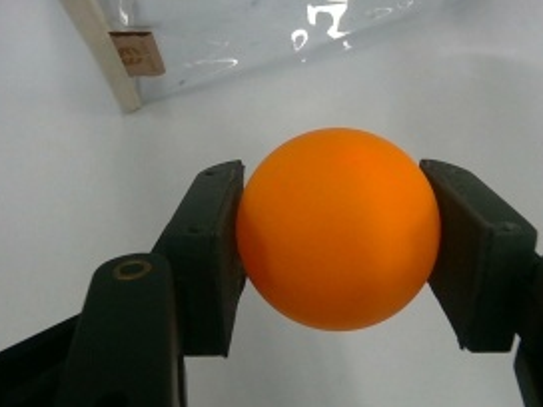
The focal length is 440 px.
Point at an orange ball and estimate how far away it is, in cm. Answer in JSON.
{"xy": [338, 216], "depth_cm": 8.3}
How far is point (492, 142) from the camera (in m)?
0.227
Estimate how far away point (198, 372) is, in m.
0.213
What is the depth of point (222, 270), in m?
0.079
